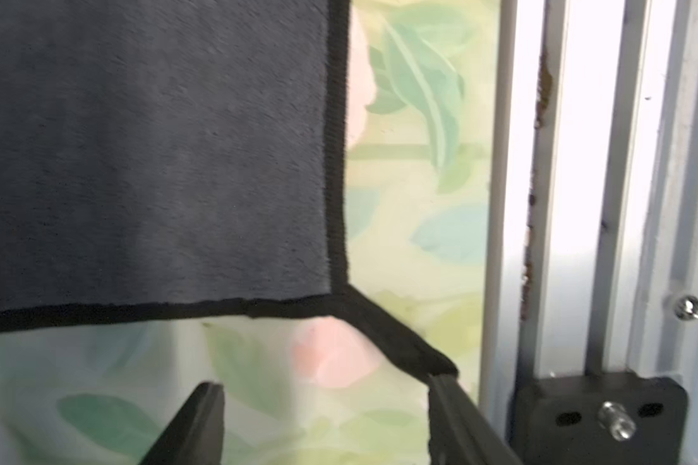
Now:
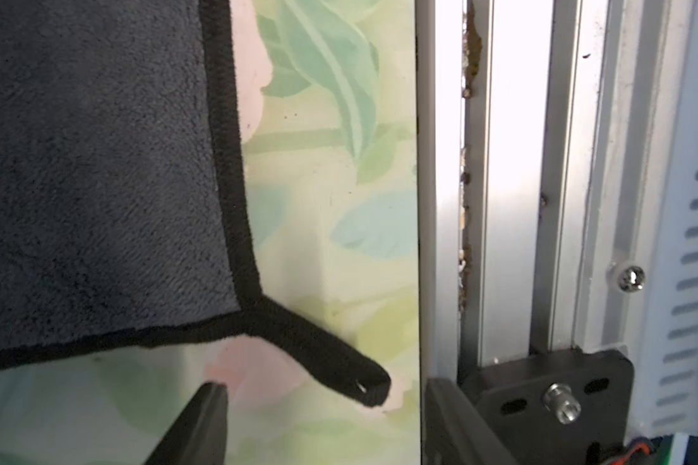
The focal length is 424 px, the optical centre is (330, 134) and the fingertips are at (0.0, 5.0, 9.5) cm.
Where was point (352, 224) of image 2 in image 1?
[431, 230]
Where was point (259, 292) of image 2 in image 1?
[346, 280]
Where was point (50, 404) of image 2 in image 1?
[163, 360]
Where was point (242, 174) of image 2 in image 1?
[343, 176]
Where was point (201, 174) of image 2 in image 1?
[312, 172]
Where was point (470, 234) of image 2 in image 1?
[533, 252]
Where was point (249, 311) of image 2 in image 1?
[337, 296]
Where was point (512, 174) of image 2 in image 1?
[575, 199]
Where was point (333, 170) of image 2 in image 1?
[418, 180]
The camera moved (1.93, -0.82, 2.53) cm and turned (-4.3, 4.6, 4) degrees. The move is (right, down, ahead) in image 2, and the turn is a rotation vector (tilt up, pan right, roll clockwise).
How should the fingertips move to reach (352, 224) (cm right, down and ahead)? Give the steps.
Same point in image 1: (431, 230)
Lens distortion: small
Without the rotation = (431, 230) rotated by (4.3, -4.6, -4) degrees = (400, 190)
Disparity in x = 400 - 352 = 48 px
Pixels from centre = 400 - 330 = 70 px
Depth = (focal length * move right - pixels from centre * move ahead) / disparity = (424 * 1.93 - 70 * 2.53) / 48 = (818.32 - 177.1) / 48 = 641.22 / 48 = 13.4 cm
Right of the camera = (x - centre x) * depth / focal length = (352 - 330) * 13.4 / 424 = 0.7 cm
Down from the camera = (y - centre y) * depth / focal length = (224 - 134) * 13.4 / 424 = 2.8 cm
Offset = (right, down, depth) - fingertips = (0.7, 2.8, 13.4) - (0.0, 5.0, 9.5) = (0.7, -2.2, 3.9) cm
Would the fingertips close on that exact spot? no
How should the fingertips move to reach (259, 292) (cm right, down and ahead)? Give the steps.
Same point in image 1: (346, 280)
Lens distortion: small
Without the rotation = (346, 280) rotated by (4.3, -4.6, -4) degrees = (321, 245)
Disparity in x = 321 - 259 = 62 px
Pixels from centre = 321 - 330 = -9 px
Depth = (focal length * move right - pixels from centre * move ahead) / disparity = (424 * 1.93 - (-9) * 2.53) / 62 = (818.32 - (-22.77)) / 62 = 841.09 / 62 = 13.6 cm
Right of the camera ≈ -2.3 cm
Down from the camera ≈ 4.7 cm
Offset = (right, down, depth) - fingertips = (-2.3, 4.7, 13.6) - (0.0, 5.0, 9.5) = (-2.3, -0.3, 4.1) cm
Would the fingertips close on that exact spot? no
